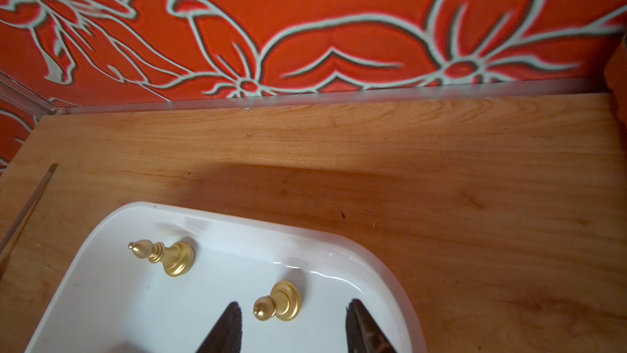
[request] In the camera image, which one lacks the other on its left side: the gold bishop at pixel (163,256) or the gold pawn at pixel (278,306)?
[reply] the gold bishop
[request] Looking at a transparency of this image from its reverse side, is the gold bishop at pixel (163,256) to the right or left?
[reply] right
